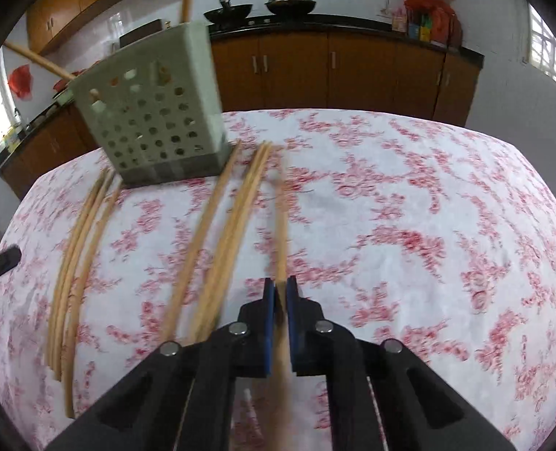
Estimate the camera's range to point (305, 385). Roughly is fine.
9 centimeters

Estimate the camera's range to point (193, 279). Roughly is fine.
14 centimeters

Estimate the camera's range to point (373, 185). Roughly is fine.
18 centimeters

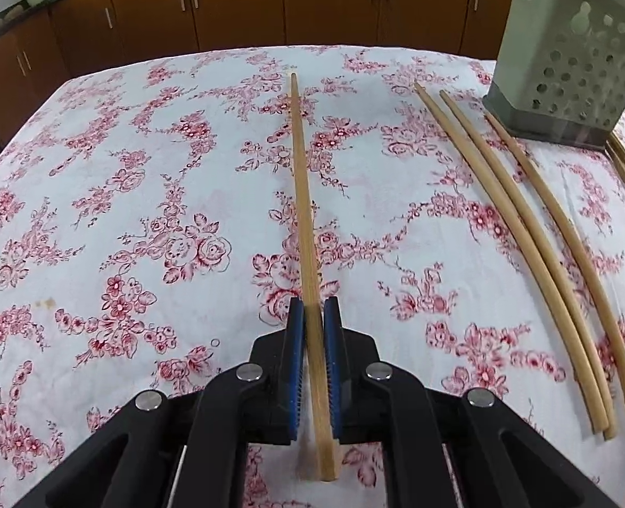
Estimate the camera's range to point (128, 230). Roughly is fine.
16 centimeters

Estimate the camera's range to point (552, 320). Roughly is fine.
13 centimeters

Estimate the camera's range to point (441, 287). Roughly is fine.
14 centimeters

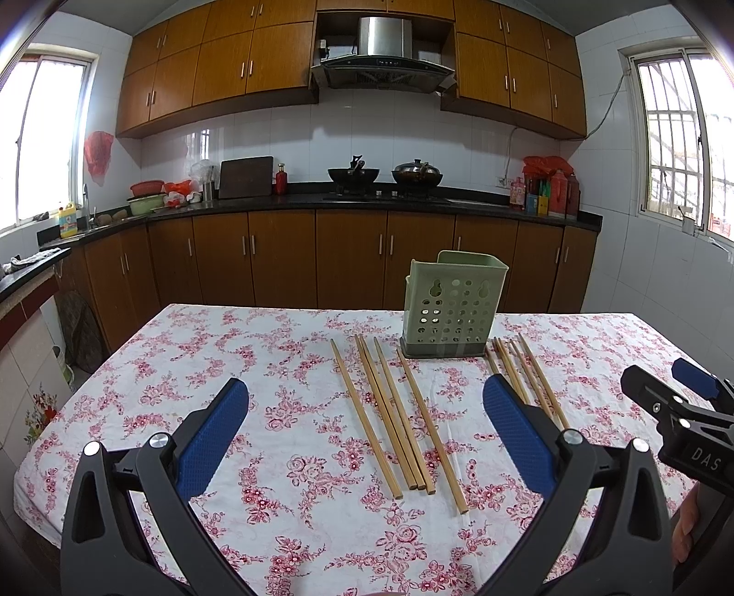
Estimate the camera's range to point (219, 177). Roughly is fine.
176 centimeters

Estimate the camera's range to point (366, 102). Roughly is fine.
168 centimeters

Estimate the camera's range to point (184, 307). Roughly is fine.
50 centimeters

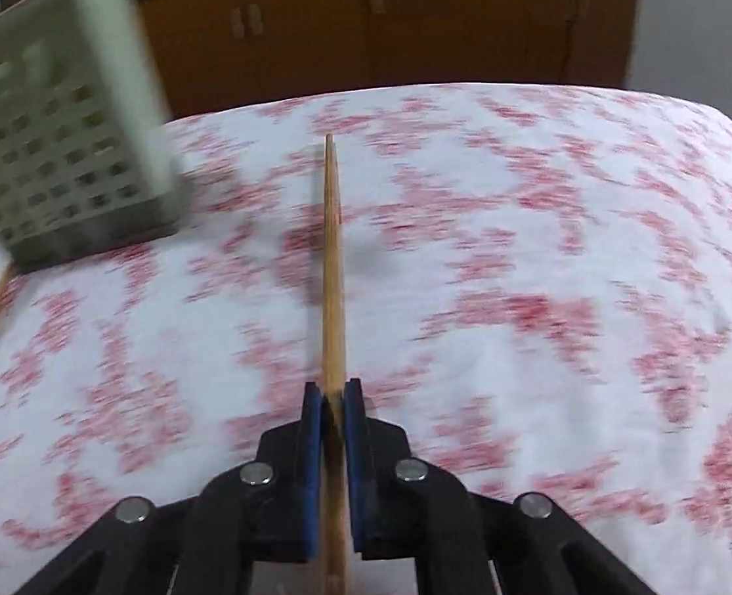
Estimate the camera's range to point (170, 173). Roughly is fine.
19 centimeters

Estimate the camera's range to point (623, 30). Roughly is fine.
114 centimeters

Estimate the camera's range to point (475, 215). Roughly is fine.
19 centimeters

